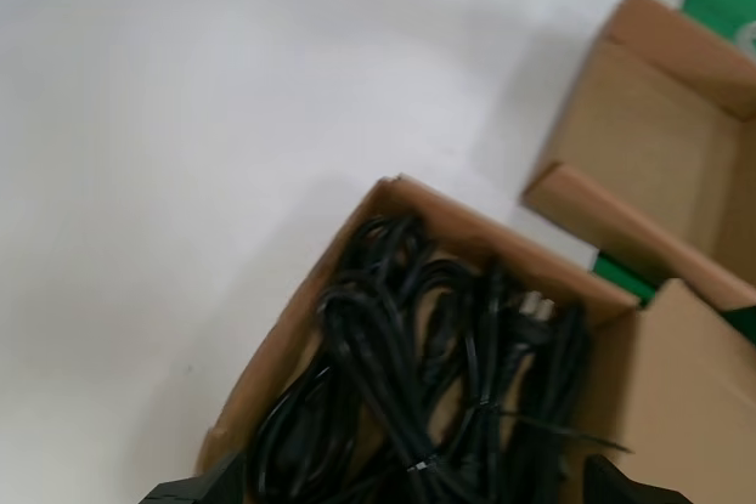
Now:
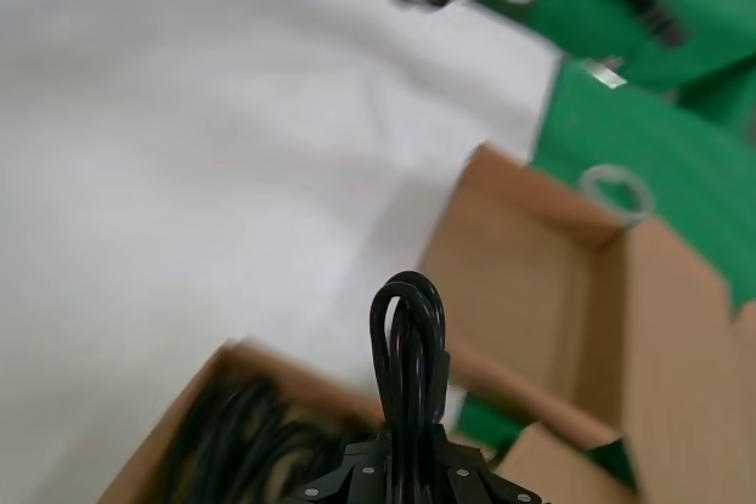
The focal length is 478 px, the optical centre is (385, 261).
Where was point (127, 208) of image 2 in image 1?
[267, 55]
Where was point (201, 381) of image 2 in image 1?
[361, 212]
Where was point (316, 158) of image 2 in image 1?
[446, 8]
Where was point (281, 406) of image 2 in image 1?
[430, 242]
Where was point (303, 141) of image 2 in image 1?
out of view
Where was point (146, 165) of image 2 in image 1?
[280, 13]
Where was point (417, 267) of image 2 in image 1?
[552, 125]
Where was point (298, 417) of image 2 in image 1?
[444, 255]
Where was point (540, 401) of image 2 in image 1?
[685, 257]
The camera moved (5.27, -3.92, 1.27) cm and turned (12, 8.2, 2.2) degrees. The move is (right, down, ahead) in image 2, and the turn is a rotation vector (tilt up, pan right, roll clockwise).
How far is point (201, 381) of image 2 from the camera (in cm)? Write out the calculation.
Same point in image 1: (361, 212)
Lens distortion: small
Without the rotation = (361, 212) rotated by (-12, -8.2, -2.2) degrees = (291, 315)
Parallax in x = 291 − 201 = 90 px
Pixels from centre = 291 − 385 = -94 px
Depth = (focal length × move right − pixels from centre × move ahead) / parallax = (478 × 5.27 − (-94) × 1.27) / 90 = (2519.06 − (-119.38)) / 90 = 2638.44 / 90 = 29.3 cm
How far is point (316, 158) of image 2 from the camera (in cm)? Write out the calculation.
Same point in image 1: (446, 8)
Lens distortion: small
Without the rotation = (446, 8) rotated by (-12, -8.2, -2.2) degrees = (368, 125)
Parallax in x = 368 − 316 = 52 px
Pixels from centre = 368 − 385 = -17 px
Depth = (focal length × move right − pixels from centre × move ahead) / parallax = (478 × 5.27 − (-17) × 1.27) / 52 = (2519.06 − (-21.59)) / 52 = 2540.65 / 52 = 48.9 cm
